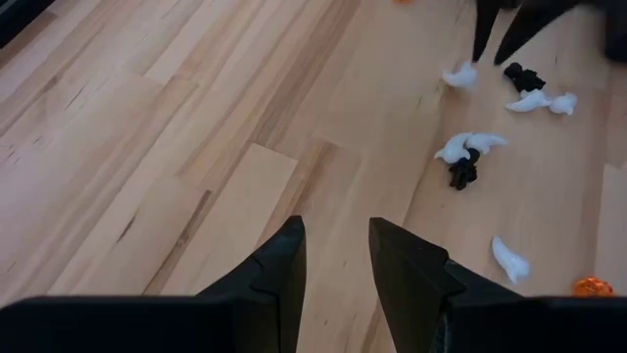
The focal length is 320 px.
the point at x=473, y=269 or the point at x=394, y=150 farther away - the point at x=394, y=150
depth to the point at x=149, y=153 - 10.0 in
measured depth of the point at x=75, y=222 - 9.1 in
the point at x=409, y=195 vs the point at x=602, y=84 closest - the point at x=409, y=195
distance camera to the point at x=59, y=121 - 10.4 in
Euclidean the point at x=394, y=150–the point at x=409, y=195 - 1.6 in
